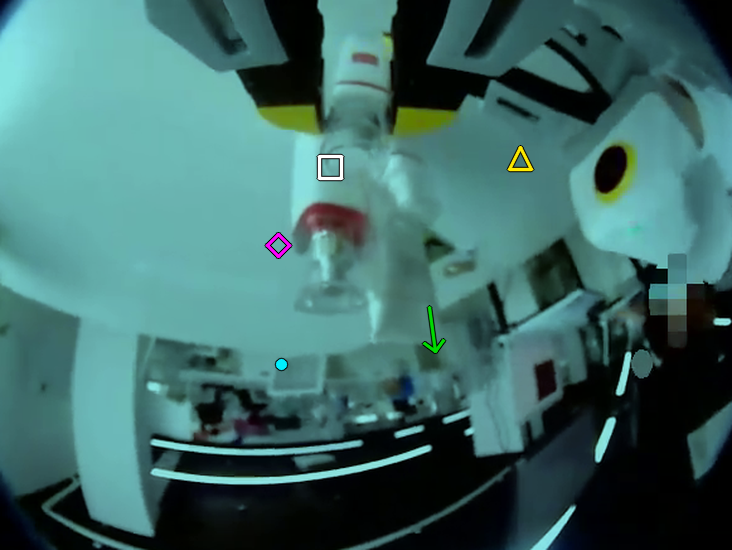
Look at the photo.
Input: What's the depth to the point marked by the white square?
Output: 10.9 cm
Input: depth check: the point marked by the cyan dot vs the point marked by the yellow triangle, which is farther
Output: the point marked by the cyan dot
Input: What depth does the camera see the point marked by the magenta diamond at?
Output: 36.6 cm
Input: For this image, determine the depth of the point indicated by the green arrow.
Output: 346.0 cm
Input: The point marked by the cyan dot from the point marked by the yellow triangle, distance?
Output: 191.9 cm
